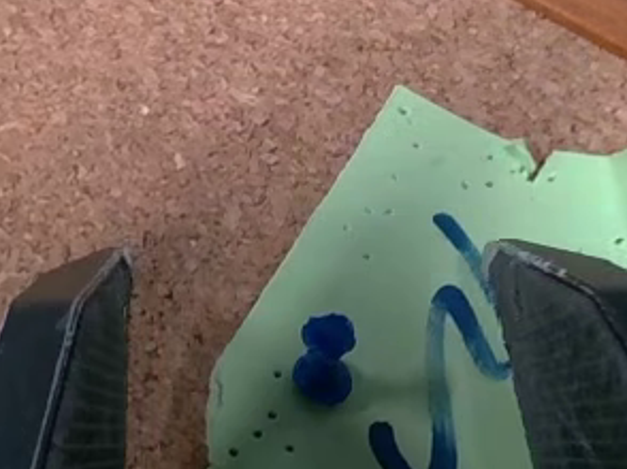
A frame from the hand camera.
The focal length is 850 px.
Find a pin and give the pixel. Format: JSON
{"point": [323, 361]}

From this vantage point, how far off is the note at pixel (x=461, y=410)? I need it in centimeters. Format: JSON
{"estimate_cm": 10.9}

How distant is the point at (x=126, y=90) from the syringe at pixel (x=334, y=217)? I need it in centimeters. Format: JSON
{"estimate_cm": null}

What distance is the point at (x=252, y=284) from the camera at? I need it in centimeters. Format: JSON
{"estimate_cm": 11.8}

